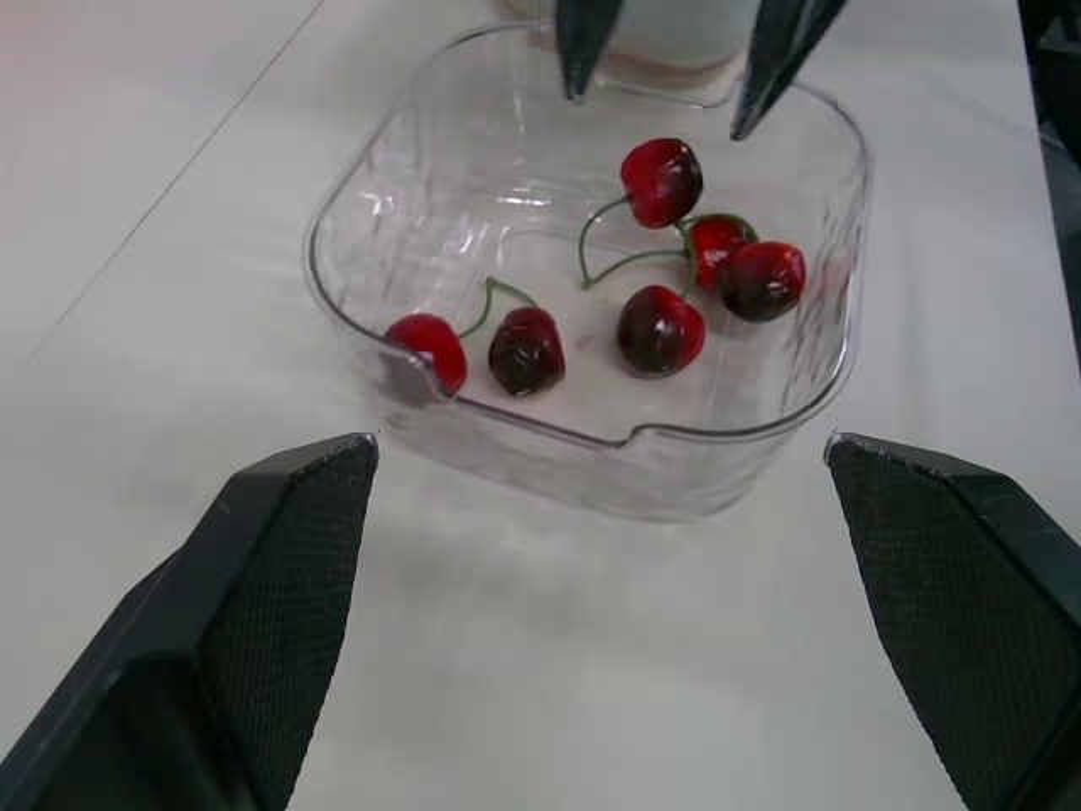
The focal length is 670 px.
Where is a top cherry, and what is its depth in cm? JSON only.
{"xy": [662, 173], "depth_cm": 24.5}
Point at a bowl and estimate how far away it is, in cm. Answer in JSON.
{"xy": [478, 181], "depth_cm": 29.1}
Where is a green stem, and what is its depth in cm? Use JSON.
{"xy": [494, 286], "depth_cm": 26.9}
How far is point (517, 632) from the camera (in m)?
0.199
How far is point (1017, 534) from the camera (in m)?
0.066
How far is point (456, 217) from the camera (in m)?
0.286
